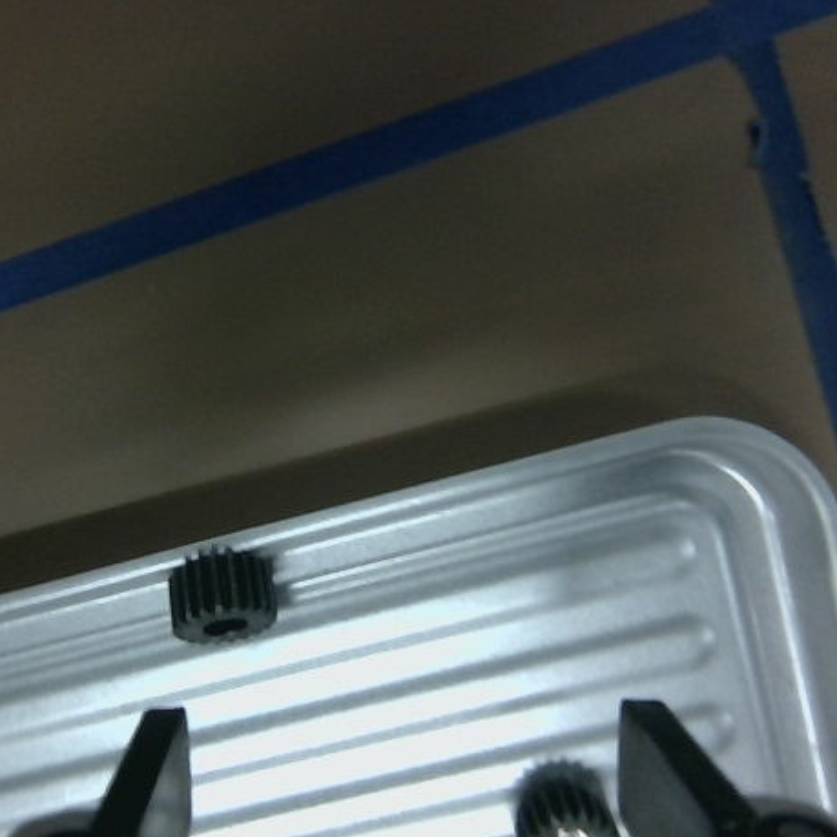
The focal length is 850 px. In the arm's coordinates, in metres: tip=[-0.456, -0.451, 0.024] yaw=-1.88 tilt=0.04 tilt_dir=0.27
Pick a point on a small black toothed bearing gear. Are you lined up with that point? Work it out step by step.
Small black toothed bearing gear: pixel (221, 591)
Going straight down, the gripper lands at: (395, 694)
Offset right in the picture ≈ -0.034 m
Offset up in the picture ≈ 0.026 m
Picture right, in the arm's axes = (cos(yaw), sin(yaw)) = (cos(-1.88), sin(-1.88)) = (-0.304, -0.953)
Picture up, in the arm's axes = (-sin(yaw), cos(yaw)) = (0.953, -0.304)
Move = offset right × picture right + offset up × picture up = -0.034 × (-0.304, -0.953) + 0.026 × (0.953, -0.304) = (0.035, 0.024) m
Goal = tip + move = (-0.456, -0.451) + (0.035, 0.024) = (-0.421, -0.427) m
Length of the move = √(0.035² + 0.024²) = 0.042 m
Lined up (within 0.02 m)? 0.042 ≥ 0.02, so no
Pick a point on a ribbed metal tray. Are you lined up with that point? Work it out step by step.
Ribbed metal tray: pixel (469, 624)
Going straight down, the gripper lands at: (395, 694)
Offset right in the picture ≈ 0.016 m
Offset up in the picture ≈ 0.015 m
Picture right, in the arm's axes = (cos(yaw), sin(yaw)) = (cos(-1.88), sin(-1.88)) = (-0.304, -0.953)
Picture up, in the arm's axes = (-sin(yaw), cos(yaw)) = (0.953, -0.304)
Move = offset right × picture right + offset up × picture up = 0.016 × (-0.304, -0.953) + 0.015 × (0.953, -0.304) = (0.009, -0.020) m
Goal = tip + move = (-0.456, -0.451) + (0.009, -0.020) = (-0.447, -0.471) m
Length of the move = √(0.009² + (-0.020)²) = 0.022 m
Lined up (within 0.02 m)? 0.022 ≥ 0.02, so no
